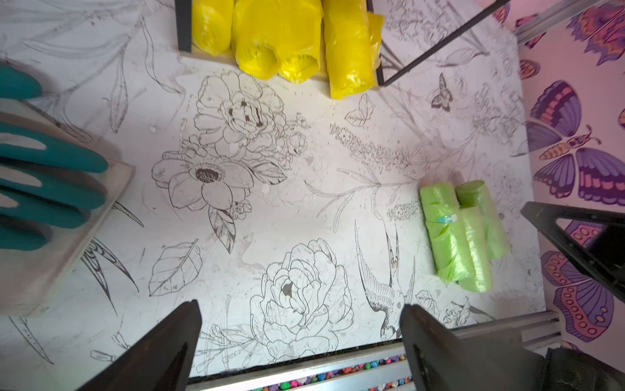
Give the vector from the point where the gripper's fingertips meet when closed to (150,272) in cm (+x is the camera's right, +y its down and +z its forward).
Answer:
(-14.2, 2.1, 11.1)

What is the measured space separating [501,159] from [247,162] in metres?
0.609

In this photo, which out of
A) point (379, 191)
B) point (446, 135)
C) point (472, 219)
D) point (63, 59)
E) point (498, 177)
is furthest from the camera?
point (498, 177)

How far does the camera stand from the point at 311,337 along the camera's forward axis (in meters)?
0.266

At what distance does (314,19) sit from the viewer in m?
0.254

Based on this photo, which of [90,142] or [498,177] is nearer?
[90,142]

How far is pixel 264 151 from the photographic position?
10.57 inches

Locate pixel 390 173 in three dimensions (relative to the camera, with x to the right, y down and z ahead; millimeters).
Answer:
(144, -28, 357)

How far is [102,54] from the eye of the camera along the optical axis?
0.687 ft

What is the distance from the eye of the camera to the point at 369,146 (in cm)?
34.5

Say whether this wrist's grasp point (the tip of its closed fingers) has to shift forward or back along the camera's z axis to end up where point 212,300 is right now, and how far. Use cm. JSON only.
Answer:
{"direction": "forward", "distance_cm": 13.0}

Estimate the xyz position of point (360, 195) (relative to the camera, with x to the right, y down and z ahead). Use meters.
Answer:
(0.087, 0.005, 0.325)

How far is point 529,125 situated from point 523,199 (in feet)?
0.796

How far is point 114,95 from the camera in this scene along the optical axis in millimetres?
210

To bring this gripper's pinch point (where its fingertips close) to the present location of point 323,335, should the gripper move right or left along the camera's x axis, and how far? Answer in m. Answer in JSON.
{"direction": "right", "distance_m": 0.027}

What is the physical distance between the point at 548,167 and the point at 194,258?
87.2cm

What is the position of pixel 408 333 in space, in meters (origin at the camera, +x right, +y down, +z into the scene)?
(0.048, 0.060, 0.098)

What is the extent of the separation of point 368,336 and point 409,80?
409 millimetres

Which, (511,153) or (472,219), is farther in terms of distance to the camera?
(511,153)

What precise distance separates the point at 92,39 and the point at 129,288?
0.222m

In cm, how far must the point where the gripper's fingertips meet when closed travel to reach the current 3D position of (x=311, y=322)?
20.0

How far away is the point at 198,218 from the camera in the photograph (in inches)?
8.99

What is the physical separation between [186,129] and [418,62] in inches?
11.98

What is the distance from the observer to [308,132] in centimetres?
29.9

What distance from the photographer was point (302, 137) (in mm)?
293

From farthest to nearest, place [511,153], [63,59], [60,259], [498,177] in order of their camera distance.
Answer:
[511,153], [498,177], [63,59], [60,259]

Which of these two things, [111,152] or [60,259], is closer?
[60,259]
